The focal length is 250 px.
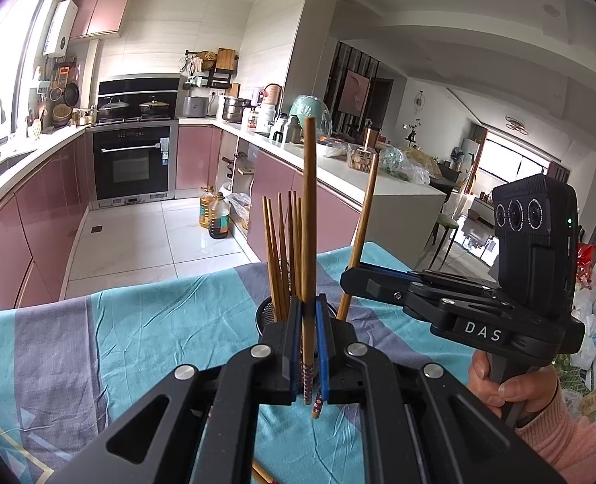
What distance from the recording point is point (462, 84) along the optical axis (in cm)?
273.7

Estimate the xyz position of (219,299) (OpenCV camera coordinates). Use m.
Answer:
(-0.120, 0.087, 0.359)

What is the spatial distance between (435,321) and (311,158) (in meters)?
0.099

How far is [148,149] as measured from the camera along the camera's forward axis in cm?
181.1

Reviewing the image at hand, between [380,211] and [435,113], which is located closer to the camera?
[380,211]

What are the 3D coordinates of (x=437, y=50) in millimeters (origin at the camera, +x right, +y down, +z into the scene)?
(1723, -2415, 2026)

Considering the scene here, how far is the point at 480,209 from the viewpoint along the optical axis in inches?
148.46

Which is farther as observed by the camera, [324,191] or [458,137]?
[458,137]

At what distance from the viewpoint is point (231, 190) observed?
1.791 m

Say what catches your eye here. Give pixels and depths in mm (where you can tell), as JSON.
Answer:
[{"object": "oven", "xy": [133, 164], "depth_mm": 1801}, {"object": "black mesh holder", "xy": [266, 315]}]

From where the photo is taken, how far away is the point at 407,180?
1054 mm

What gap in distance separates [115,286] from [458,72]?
15.086 feet

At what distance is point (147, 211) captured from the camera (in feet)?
6.381

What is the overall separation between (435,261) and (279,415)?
266.2cm

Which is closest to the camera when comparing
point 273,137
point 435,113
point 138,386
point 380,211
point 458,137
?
point 138,386

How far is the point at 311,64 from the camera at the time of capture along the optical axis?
60.63 inches

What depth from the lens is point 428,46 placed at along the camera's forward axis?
6.601 feet

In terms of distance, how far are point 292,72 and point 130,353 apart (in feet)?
6.203
